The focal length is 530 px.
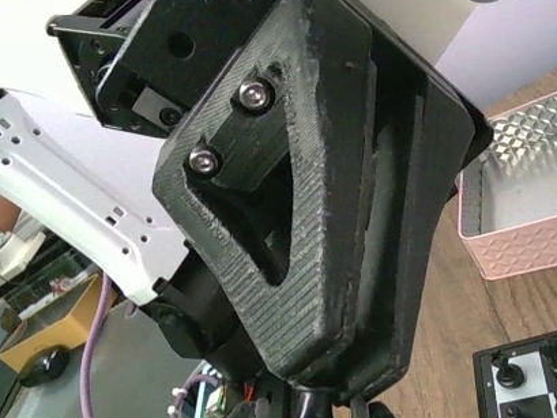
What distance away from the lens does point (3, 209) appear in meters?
1.564

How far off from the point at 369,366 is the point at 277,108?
0.062m

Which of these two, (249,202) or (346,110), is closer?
(346,110)

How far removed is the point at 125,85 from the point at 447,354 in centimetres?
34.6

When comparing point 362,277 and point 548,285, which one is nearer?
point 362,277

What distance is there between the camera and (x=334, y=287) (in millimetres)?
84

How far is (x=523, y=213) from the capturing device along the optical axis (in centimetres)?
47.1

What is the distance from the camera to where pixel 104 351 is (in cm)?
78.4

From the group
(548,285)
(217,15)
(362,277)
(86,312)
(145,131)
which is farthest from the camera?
(86,312)

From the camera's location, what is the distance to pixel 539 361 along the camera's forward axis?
33.8 centimetres

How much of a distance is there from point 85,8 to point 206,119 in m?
0.148

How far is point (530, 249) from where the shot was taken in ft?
1.322

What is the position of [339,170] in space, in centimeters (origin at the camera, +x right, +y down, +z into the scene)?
(1.1, -0.7, 9.5)

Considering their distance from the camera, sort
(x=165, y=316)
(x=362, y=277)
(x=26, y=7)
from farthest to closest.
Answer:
(x=165, y=316)
(x=26, y=7)
(x=362, y=277)

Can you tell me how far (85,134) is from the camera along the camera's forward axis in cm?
75.8

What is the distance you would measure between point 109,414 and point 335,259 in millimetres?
647

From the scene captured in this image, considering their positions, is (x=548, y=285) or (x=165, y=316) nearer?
(x=548, y=285)

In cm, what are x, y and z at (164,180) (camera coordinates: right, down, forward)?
(-2.9, -0.7, 13.7)

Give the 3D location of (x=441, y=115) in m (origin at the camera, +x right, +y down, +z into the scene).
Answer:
(0.038, -0.022, 0.124)

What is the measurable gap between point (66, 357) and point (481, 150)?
812 millimetres

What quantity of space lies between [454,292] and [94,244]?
30.5 centimetres

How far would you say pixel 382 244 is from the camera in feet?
0.333

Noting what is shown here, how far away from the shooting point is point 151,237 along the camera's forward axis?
0.445m
